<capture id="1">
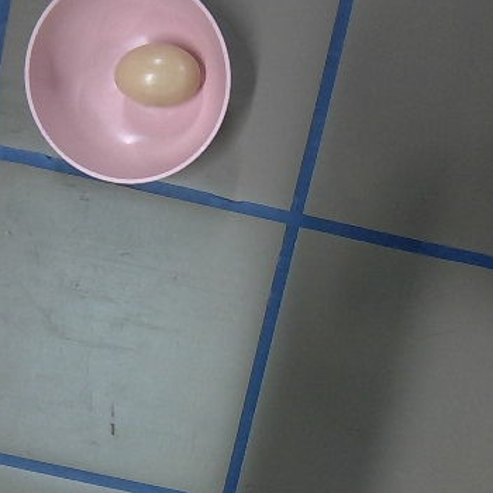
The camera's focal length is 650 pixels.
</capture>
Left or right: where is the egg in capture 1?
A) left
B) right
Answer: A
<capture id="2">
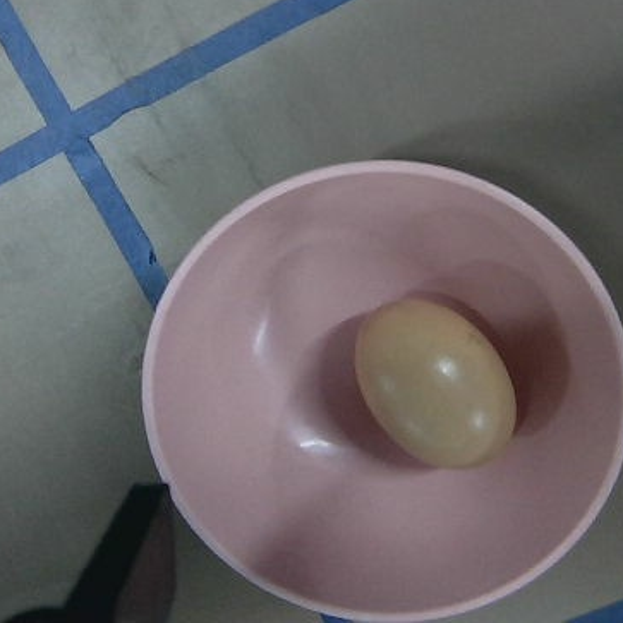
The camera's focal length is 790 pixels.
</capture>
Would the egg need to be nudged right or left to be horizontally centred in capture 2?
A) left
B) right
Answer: A
